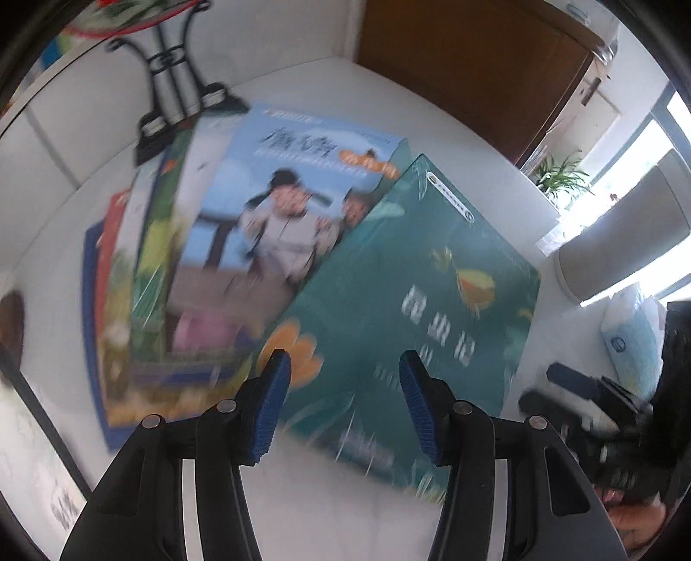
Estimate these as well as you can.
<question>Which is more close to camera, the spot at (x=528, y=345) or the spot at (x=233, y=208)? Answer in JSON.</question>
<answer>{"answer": "spot at (x=233, y=208)"}</answer>
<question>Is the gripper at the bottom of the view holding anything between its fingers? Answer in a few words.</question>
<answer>No, its fingers are open</answer>
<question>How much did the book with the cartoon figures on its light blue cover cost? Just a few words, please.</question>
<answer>Can't tell from the photo</answer>
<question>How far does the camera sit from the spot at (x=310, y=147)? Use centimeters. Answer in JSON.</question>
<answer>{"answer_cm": 19.1}</answer>
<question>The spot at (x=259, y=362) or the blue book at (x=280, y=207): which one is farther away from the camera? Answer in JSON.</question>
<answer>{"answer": "blue book at (x=280, y=207)"}</answer>
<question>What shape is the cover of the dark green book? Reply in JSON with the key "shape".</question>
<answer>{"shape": "rectangular"}</answer>
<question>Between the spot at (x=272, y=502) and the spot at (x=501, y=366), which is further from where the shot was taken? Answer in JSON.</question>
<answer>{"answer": "spot at (x=501, y=366)"}</answer>
